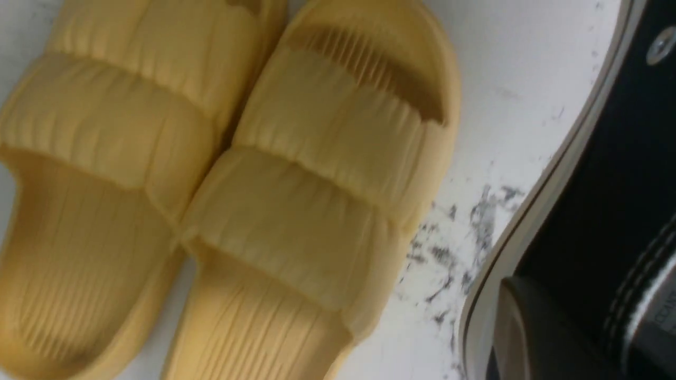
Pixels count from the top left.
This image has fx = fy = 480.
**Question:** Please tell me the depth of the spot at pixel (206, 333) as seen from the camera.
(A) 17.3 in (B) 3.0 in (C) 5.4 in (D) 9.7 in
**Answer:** D

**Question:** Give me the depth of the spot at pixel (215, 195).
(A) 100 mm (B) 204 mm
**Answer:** B

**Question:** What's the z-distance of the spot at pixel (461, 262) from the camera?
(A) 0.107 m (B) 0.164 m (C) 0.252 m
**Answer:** C

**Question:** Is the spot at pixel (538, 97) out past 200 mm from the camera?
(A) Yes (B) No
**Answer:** A

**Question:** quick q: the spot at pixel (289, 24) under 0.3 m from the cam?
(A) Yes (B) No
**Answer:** A

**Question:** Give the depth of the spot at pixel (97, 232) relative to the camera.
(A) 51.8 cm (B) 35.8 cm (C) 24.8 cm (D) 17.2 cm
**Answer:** C

